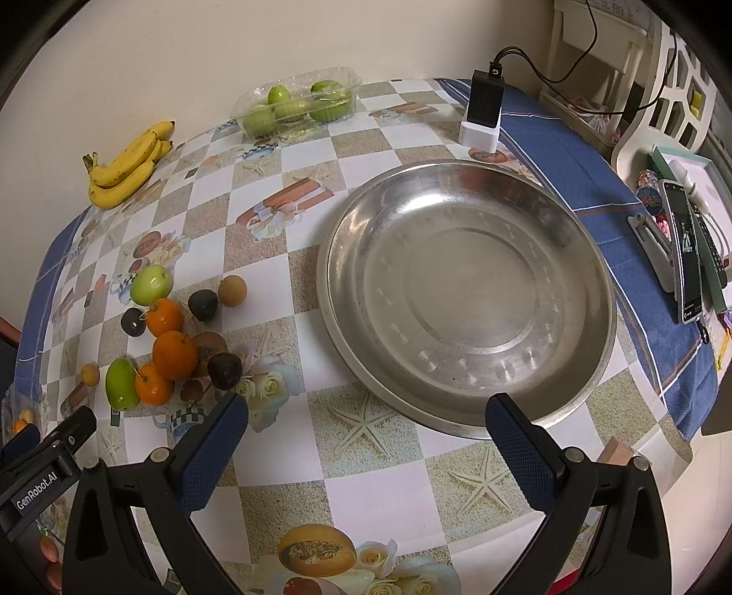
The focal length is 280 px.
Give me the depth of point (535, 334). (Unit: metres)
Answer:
approx. 0.18 m
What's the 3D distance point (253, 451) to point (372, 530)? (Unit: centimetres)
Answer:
approx. 10 cm
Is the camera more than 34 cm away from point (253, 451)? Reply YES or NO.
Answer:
NO
